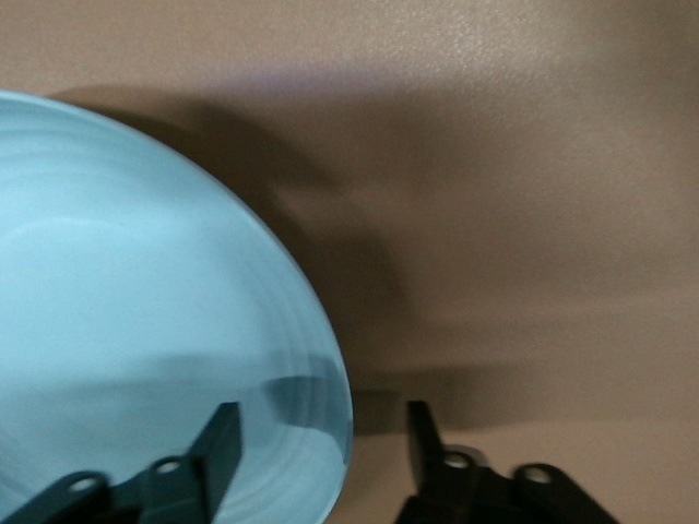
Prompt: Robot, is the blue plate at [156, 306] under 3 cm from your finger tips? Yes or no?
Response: No.

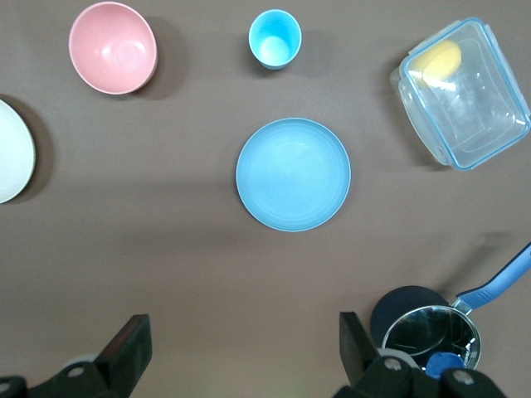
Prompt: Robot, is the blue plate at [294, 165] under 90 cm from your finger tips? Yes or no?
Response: Yes.

